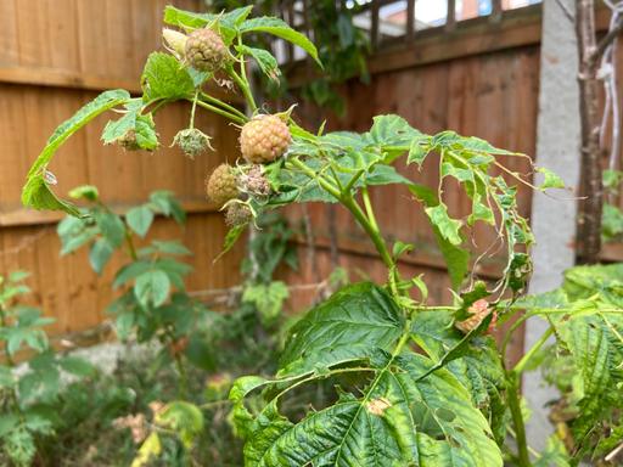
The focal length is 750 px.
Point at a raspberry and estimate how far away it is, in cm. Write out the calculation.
Position in the image: (264, 139)
Edges: (242, 153), (286, 124)
Span in the image = sqrt((286 - 242)^2 + (153 - 124)^2) = 53 px
Actual span ≈ 1.9 cm
Depth = focal length * actual span / span in the image = 750 * 1.9 / 53 = 26.9 cm
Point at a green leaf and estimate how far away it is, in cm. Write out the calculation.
Position in the image: (55, 141)
Edges: (28, 206), (106, 91)
Span in the image = sqrt((106 - 28)^2 + (206 - 91)^2) = 139 px
Actual span ≈ 5.3 cm
Depth = focal length * actual span / span in the image = 750 * 5.3 / 139 = 28.6 cm
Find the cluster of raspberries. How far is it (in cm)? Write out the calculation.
Position in the image: (251, 136)
Edges: (195, 32), (251, 219)
Span in the image = sqrt((251 - 195)^2 + (219 - 32)^2) = 195 px
Actual span ≈ 7.2 cm
Depth = focal length * actual span / span in the image = 750 * 7.2 / 195 = 27.7 cm
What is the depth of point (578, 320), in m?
0.304
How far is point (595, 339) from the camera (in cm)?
29.9
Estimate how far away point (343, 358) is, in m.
0.289
